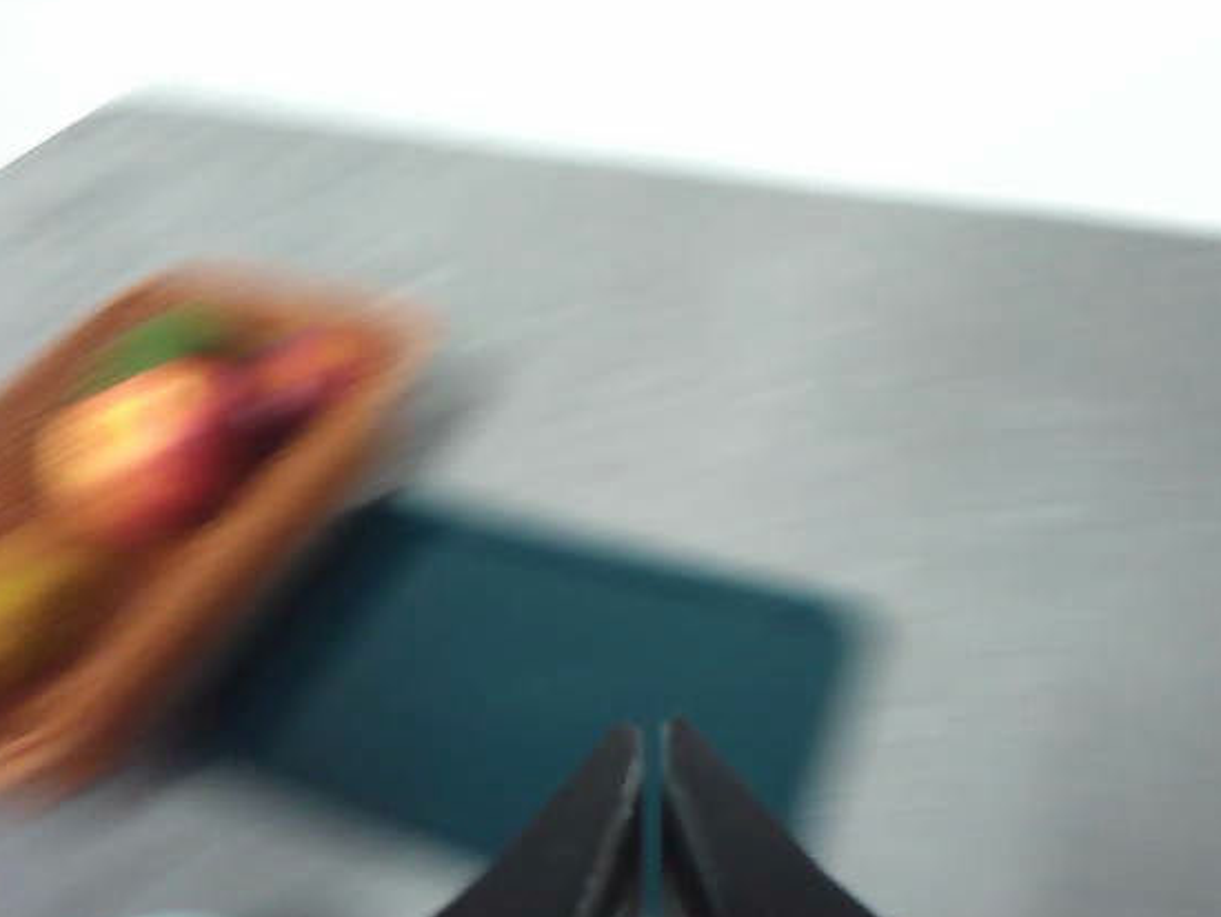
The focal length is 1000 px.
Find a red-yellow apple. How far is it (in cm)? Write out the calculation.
Pixel: (143, 456)
Edge pixels: (120, 384), (182, 529)
Size in pixels = √((182 - 120)² + (529 - 384)²) = 158 px
True size ≈ 7.3 cm
Depth = focal length · true size / size in pixels = 1000 · 7.3 / 158 = 46.2 cm
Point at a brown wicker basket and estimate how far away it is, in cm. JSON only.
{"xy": [67, 727], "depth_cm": 37.0}
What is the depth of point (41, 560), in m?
0.437
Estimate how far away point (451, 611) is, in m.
0.471
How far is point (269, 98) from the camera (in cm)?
85.1
